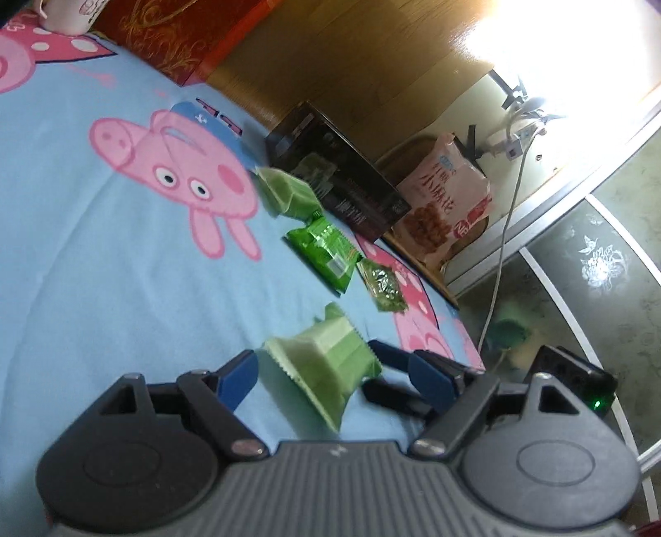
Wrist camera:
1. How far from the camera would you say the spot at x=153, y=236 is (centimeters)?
14.3
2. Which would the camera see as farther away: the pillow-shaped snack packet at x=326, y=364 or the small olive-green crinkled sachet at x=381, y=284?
small olive-green crinkled sachet
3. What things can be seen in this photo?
There are green packets, a black box, a pink snack bag, a cartoon-pig cloth, part of a mug, a red patterned item, cables, glass panels and a gripper.
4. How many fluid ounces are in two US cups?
Two US cups hold 16 US fluid ounces.
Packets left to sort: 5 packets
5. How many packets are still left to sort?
There are 5 packets left to sort.
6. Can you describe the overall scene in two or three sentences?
A dark gripper reaches over a table covered with a light blue cloth printed with pink cartoon pigs. Several small packets and a box sit on the cloth, with a pink snack bag near its far edge. Behind the table are a wooden surface, some cables and glass panels in a pale frame.
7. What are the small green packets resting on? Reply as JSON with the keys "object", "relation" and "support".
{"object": "small green packets", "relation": "on", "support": "light blue cloth with pink cartoon pigs"}
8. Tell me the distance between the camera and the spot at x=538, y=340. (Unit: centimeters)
63.2
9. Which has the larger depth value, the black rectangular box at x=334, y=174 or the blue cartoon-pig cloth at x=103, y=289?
black rectangular box
